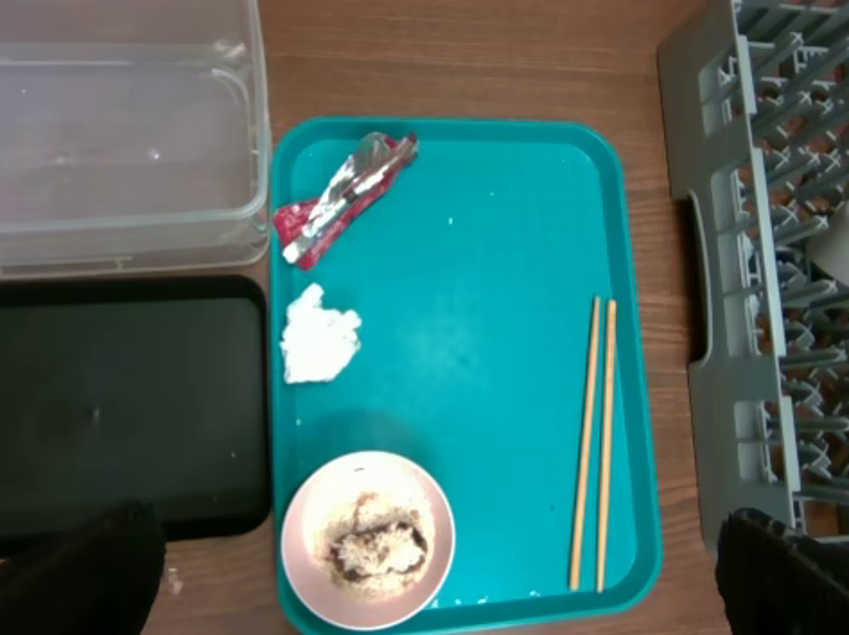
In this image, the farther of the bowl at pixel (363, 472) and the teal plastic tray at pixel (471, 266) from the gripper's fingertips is the teal plastic tray.
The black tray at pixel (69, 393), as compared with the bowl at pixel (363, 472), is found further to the left in the image.
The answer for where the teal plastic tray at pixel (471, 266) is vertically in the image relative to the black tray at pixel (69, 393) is up.
